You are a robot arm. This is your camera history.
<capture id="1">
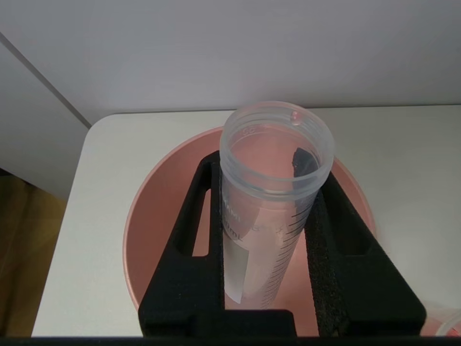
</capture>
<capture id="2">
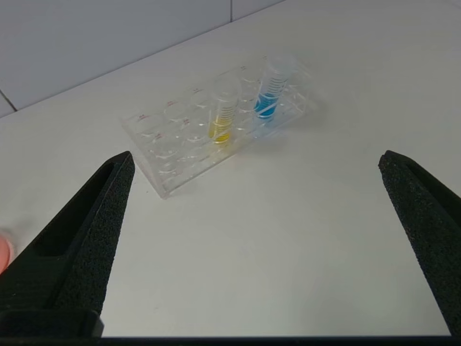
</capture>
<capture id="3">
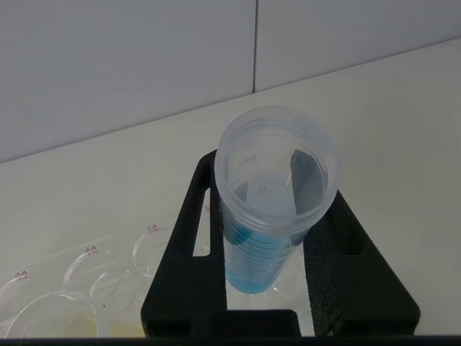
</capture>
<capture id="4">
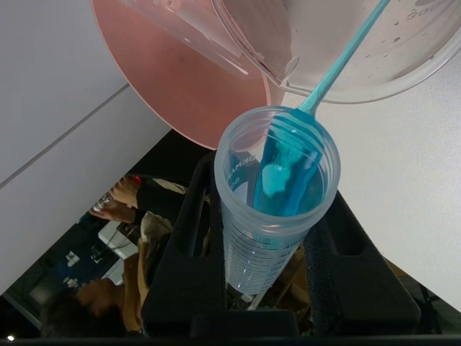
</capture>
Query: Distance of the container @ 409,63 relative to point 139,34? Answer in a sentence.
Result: The container @ 409,63 lies at a distance from point 139,34 of about 21.6 centimeters.
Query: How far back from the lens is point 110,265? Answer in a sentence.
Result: The depth at point 110,265 is 277.4 centimeters.
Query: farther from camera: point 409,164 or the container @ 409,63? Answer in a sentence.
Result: Looking at point 409,164 and the container @ 409,63, the one further back is point 409,164.
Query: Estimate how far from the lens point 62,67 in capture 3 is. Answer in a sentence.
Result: Point 62,67 in capture 3 sits 28.5 centimeters from the camera.
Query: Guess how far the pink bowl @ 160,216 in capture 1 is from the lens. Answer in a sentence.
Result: Seen from the camera, the pink bowl @ 160,216 in capture 1 lies at a depth of 22.0 centimeters.
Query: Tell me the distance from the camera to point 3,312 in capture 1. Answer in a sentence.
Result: From the lens, point 3,312 in capture 1 is about 104.0 centimeters away.
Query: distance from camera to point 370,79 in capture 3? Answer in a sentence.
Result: The estimated depth of point 370,79 in capture 3 from the camera is 41.9 centimeters.
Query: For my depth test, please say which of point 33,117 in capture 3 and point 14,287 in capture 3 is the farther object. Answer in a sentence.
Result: Comparing point 14,287 in capture 3 and point 33,117 in capture 3, the more distant object is point 33,117 in capture 3.
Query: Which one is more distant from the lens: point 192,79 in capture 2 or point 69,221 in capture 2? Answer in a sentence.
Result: Of point 192,79 in capture 2 and point 69,221 in capture 2, the camera is farther from point 192,79 in capture 2.
